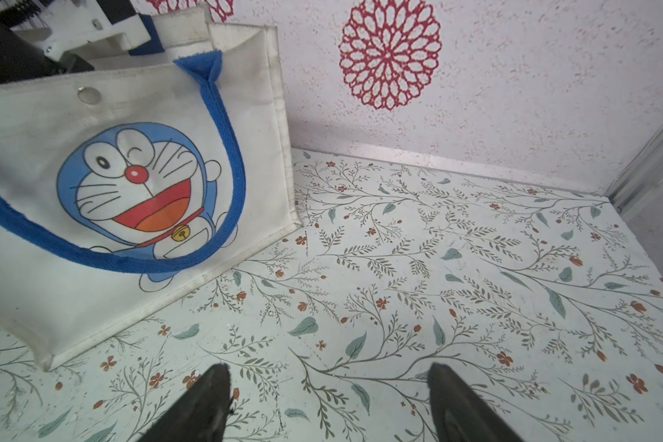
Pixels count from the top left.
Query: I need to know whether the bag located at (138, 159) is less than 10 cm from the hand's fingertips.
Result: No
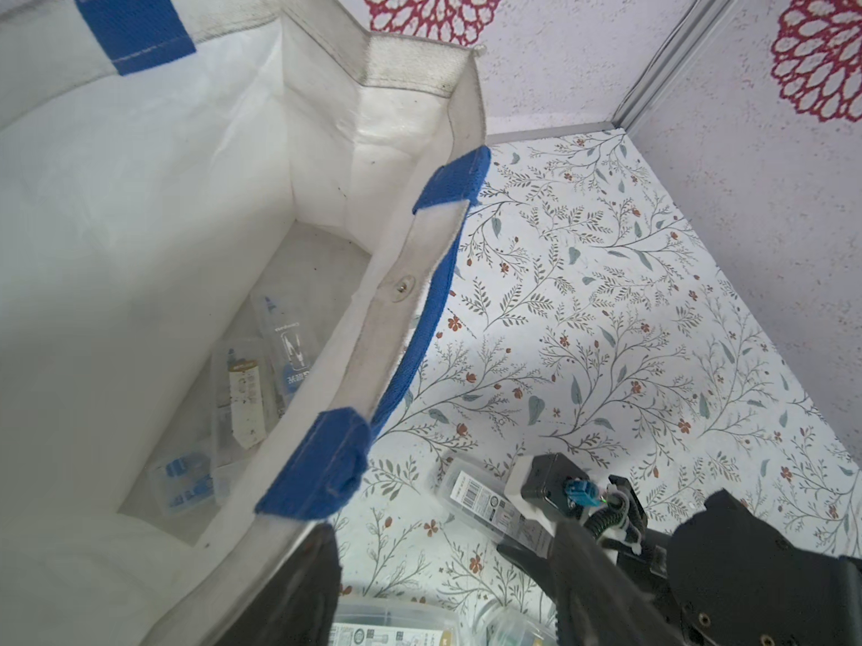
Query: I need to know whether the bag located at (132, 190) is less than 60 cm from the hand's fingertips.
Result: Yes
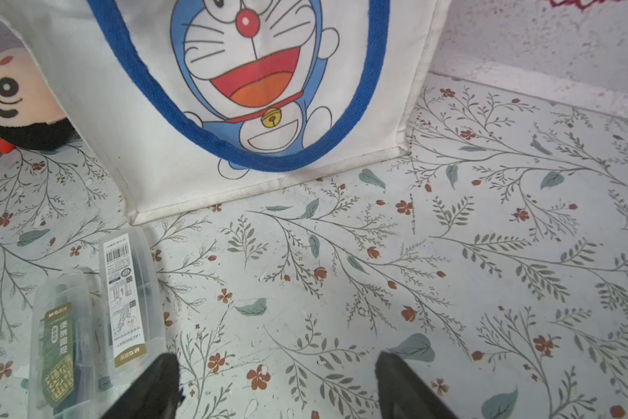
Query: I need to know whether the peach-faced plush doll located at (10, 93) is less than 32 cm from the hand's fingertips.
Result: No
